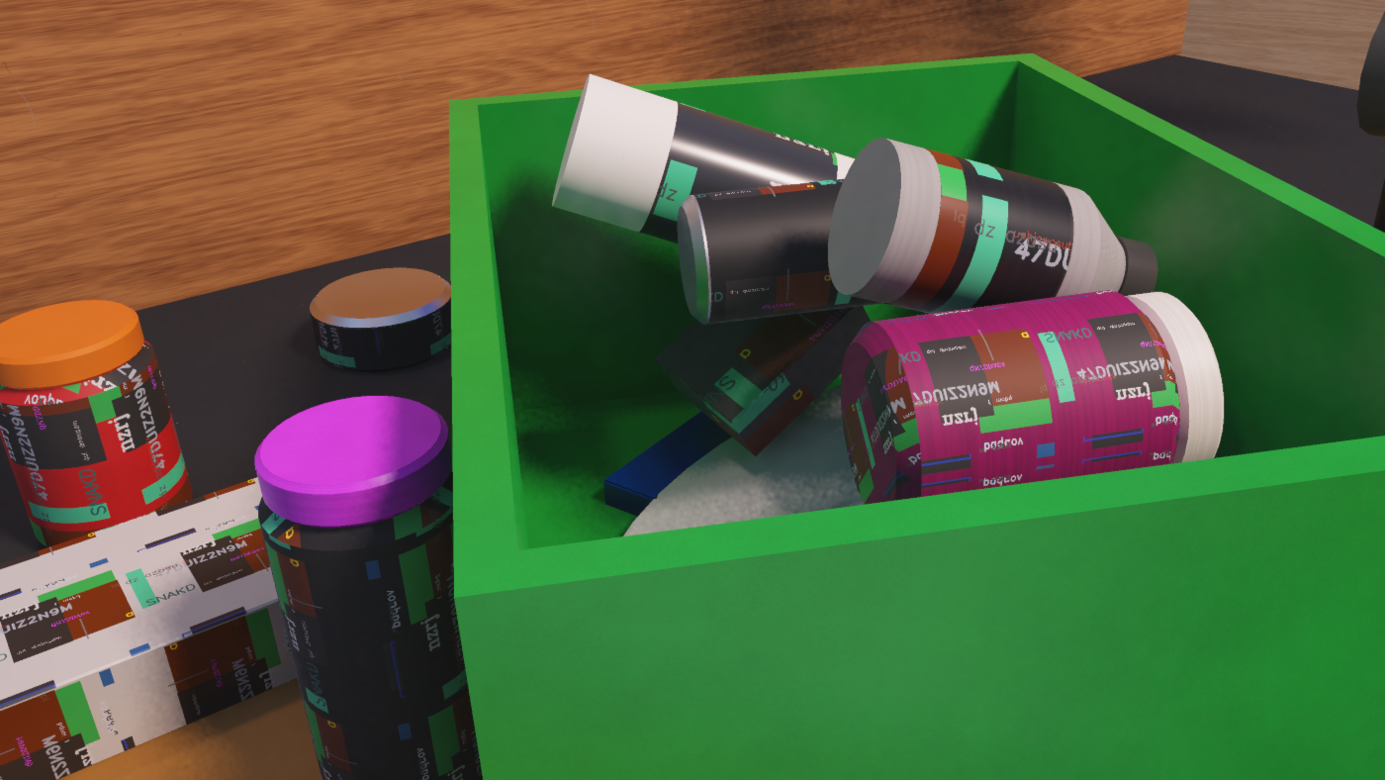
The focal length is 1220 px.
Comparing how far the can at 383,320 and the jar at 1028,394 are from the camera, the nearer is the jar.
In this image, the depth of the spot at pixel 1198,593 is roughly 28 centimeters.
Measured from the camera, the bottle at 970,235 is 41 centimeters away.
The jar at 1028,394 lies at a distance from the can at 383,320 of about 44 centimeters.
